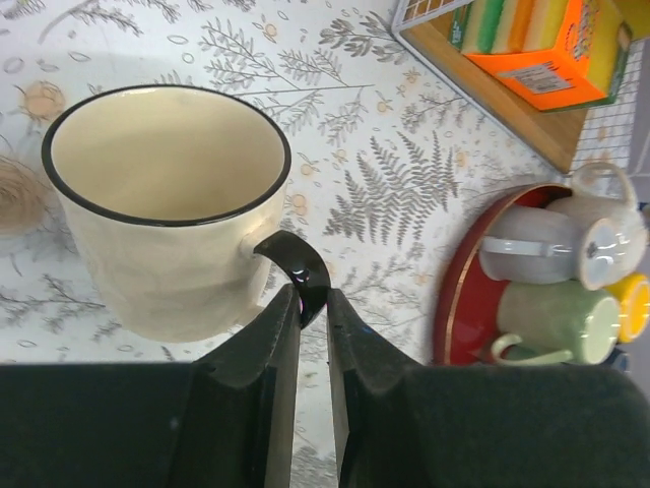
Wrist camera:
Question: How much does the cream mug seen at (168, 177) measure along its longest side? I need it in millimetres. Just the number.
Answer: 108

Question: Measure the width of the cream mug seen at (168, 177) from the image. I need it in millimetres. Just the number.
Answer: 76

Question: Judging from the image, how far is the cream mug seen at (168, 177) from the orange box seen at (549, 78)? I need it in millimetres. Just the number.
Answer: 336

